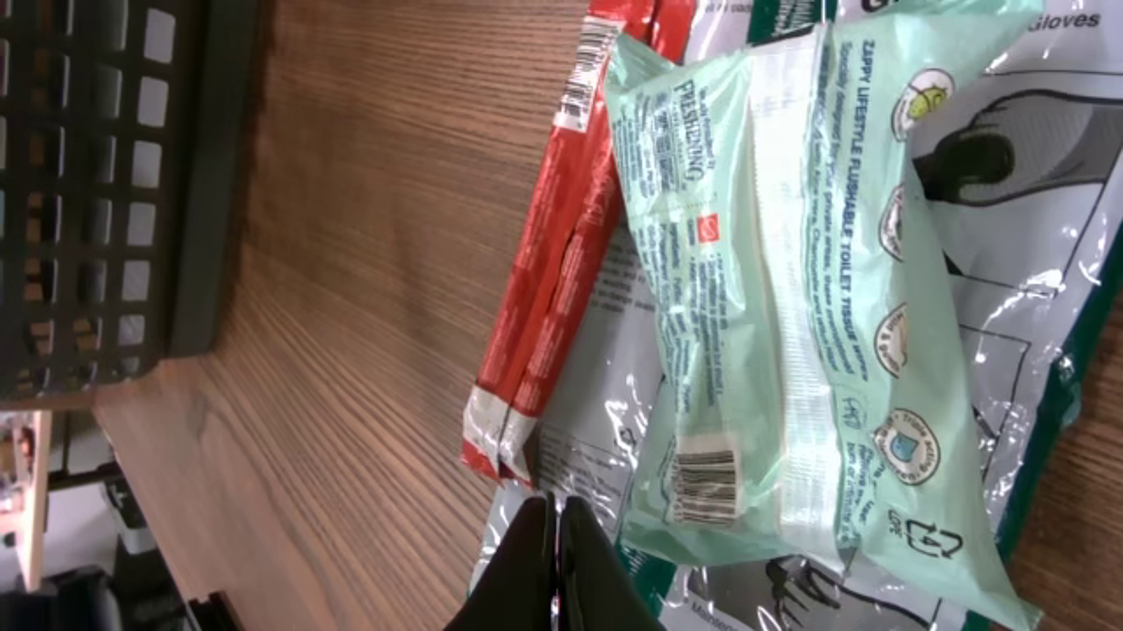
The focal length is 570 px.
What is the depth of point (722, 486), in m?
0.118
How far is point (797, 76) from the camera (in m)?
0.099
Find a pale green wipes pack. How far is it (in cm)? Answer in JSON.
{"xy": [809, 461], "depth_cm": 11.0}
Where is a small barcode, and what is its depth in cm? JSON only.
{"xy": [704, 472], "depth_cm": 11.8}
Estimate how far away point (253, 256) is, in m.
0.360
